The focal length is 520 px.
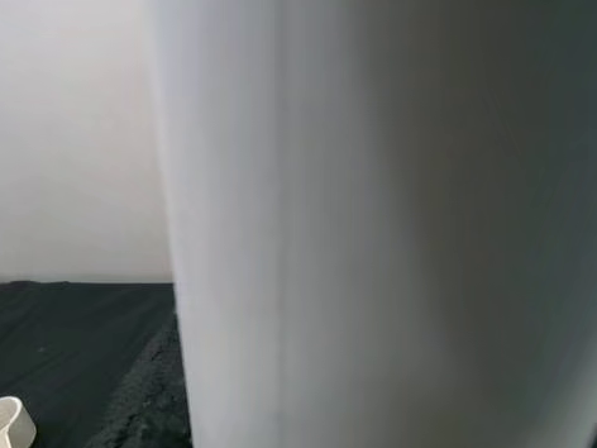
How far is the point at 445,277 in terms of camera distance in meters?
0.047

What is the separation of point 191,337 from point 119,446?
0.019 metres

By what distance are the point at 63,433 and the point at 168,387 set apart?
0.470 m

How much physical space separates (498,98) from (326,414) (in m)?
0.035

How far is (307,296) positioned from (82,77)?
0.584 m

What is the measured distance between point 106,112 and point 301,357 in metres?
0.578

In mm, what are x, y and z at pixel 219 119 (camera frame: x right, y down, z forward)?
(-7, -10, 47)

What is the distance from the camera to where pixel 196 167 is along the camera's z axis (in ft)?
0.166

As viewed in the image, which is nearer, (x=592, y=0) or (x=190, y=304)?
(x=592, y=0)

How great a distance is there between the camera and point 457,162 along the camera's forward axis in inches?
1.67

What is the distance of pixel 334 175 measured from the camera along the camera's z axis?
0.045 meters

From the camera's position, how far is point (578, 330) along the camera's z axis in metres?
0.053

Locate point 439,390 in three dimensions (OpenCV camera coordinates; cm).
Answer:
(1.4, 1.7, 5.2)

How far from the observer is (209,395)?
0.061 m

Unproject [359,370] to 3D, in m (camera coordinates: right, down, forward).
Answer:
(0.006, 0.015, 0.051)

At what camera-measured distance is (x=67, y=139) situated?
607 mm

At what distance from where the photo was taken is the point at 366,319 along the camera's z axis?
0.161ft

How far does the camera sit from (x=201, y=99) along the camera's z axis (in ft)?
0.155
